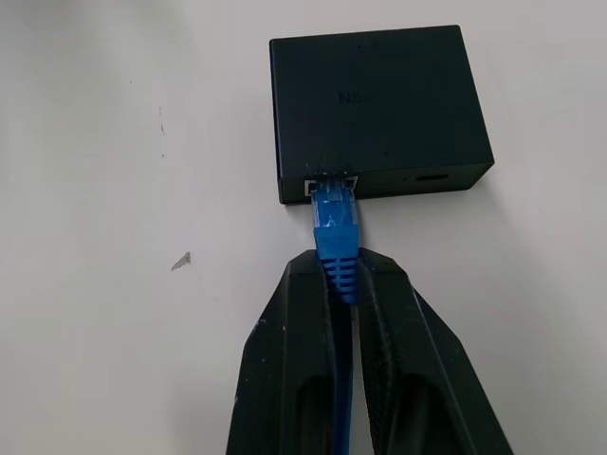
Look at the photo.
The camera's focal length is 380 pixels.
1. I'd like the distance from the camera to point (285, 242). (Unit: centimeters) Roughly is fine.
Somewhere near 11 cm.
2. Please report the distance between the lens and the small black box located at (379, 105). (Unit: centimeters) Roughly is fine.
Looks like 9 cm.
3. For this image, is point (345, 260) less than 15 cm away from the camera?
Yes
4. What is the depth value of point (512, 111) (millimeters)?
I'd say 119 mm.
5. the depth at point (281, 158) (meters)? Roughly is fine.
It's 0.09 m away.
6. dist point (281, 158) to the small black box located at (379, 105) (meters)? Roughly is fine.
Straight line: 0.03 m.
